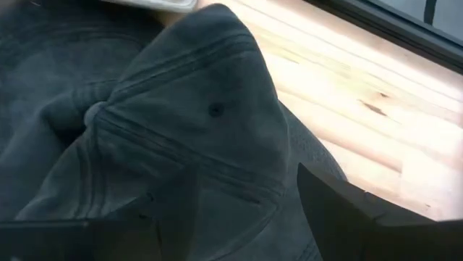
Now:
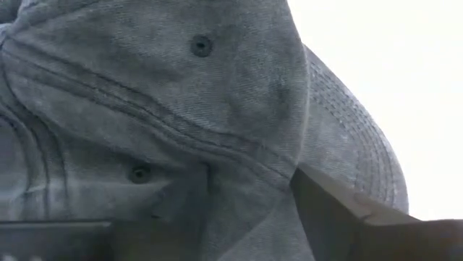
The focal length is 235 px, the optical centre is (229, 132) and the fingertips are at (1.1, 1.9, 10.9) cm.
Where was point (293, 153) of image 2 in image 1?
[283, 178]
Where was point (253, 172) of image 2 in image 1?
[259, 195]
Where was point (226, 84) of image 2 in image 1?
[235, 137]
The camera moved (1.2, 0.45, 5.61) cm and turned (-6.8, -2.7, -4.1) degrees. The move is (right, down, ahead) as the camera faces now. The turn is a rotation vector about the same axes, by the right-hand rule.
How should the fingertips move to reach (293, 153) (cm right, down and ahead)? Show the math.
Same point in image 1: (283, 178)
Lens distortion: small
With the camera's turn undone = (283, 178) rotated by (6.8, 2.7, 4.1) degrees = (291, 154)
Shift in x = 291 - 293 = -2 px, too small to triangulate
Depth ~ 9.5 cm
Right of the camera = (x - centre x) * depth / focal length = (293 - 229) * 9.5 / 235 = 2.6 cm
Down from the camera = (y - centre y) * depth / focal length = (153 - 132) * 9.5 / 235 = 0.8 cm
From the fingertips = (right, down, depth) - fingertips = (2.6, 0.8, 9.5) - (1.1, 1.9, 10.9) = (1.5, -1.1, -1.4) cm
Is that point where the fingertips would close? maybe
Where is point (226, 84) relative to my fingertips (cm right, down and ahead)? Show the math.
Same point in image 1: (235, 137)
Lens distortion: small
With the camera's turn undone = (235, 137) rotated by (6.8, 2.7, 4.1) degrees = (247, 110)
Shift in y = 110 - 84 = 26 px
Pixels from centre = 110 - 132 = -22 px
Depth = (focal length * move down - pixels from centre * move ahead) / shift = (235 * 0.45 - (-22) * 5.61) / 26 = (105.75 - (-123.42)) / 26 = 229.17 / 26 = 8.8 cm
Right of the camera = (x - centre x) * depth / focal length = (226 - 229) * 8.8 / 235 = -0.1 cm
Down from the camera = (y - centre y) * depth / focal length = (84 - 132) * 8.8 / 235 = -1.8 cm
From the fingertips = (right, down, depth) - fingertips = (-0.1, -1.8, 8.8) - (1.1, 1.9, 10.9) = (-1.2, -3.7, -2.1) cm
Is that point where the fingertips would close? no
